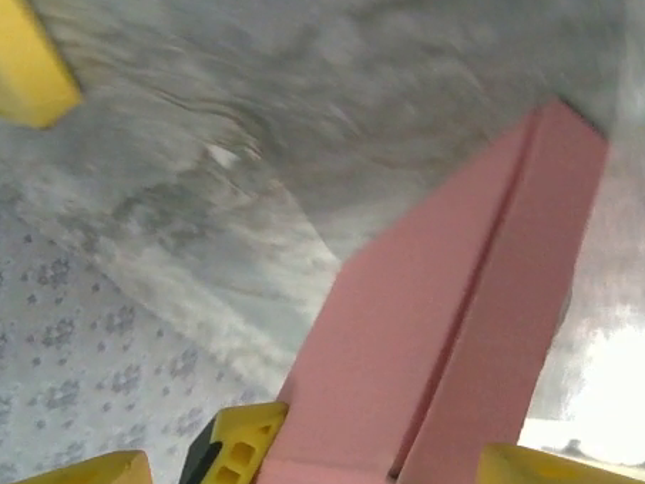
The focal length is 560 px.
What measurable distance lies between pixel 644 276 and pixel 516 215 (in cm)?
10.1

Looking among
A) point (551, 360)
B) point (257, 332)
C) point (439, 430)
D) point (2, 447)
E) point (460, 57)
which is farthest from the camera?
point (2, 447)

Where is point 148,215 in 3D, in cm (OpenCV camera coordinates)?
(-14.9, -2.2, 47.4)

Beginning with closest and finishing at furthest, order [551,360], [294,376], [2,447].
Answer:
[294,376]
[551,360]
[2,447]

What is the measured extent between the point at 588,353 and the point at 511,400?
0.17 metres

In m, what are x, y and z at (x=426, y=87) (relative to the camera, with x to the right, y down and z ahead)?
(0.038, -0.057, 0.208)

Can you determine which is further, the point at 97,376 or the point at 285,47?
the point at 97,376

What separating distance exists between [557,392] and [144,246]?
39.8 centimetres

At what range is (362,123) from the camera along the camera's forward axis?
0.24 metres

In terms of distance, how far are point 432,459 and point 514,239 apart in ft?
0.22

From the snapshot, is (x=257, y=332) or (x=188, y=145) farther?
(x=257, y=332)

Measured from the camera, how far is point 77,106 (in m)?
0.37

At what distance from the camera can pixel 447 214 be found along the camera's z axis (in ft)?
0.69

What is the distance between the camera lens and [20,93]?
0.31m

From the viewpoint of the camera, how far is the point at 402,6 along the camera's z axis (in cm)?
18.6

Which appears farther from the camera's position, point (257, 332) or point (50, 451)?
point (50, 451)

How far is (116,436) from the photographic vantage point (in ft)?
2.55

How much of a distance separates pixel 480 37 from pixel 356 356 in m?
0.12

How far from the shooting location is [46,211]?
2.111 feet

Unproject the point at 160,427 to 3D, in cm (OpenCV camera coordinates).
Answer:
(-24.1, 27.6, 80.7)

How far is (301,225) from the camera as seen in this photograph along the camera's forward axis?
34.7cm

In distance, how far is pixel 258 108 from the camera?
0.889 ft

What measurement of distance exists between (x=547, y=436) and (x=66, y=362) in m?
0.64
